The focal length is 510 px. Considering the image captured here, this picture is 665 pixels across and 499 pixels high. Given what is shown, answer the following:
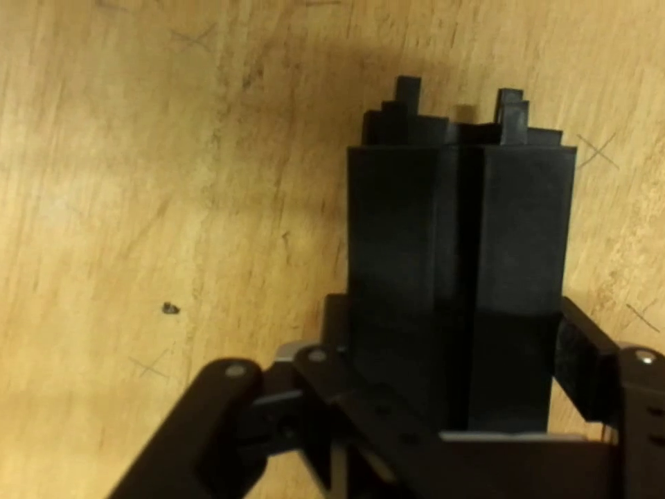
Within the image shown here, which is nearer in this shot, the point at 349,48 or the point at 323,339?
the point at 323,339

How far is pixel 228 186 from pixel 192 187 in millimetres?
11

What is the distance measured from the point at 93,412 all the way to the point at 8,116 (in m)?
0.10

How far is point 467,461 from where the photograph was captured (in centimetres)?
8.6

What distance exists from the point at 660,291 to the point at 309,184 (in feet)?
0.45

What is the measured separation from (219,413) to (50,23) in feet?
0.43

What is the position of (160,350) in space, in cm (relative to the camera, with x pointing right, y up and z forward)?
(-6.0, -3.6, 18.2)

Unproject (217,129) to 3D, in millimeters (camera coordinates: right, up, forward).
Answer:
(-37, 39, 166)

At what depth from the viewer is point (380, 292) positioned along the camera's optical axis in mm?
148

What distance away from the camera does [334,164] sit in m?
0.17

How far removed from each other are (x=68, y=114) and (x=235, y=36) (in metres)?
0.06

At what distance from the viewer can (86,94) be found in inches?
6.39

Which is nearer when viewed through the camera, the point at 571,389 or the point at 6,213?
the point at 571,389

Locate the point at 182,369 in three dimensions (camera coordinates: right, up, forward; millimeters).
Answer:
(-53, -43, 184)

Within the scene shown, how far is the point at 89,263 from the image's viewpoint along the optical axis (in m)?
0.17

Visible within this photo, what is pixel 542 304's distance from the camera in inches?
5.73

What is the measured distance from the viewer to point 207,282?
0.18 m

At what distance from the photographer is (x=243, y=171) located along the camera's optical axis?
17.0 cm

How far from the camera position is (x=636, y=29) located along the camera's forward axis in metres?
0.17

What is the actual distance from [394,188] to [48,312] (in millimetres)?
125

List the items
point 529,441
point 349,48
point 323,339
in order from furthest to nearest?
point 349,48, point 323,339, point 529,441

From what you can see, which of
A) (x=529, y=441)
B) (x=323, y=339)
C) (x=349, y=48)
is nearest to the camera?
(x=529, y=441)

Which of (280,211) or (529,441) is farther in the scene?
(280,211)
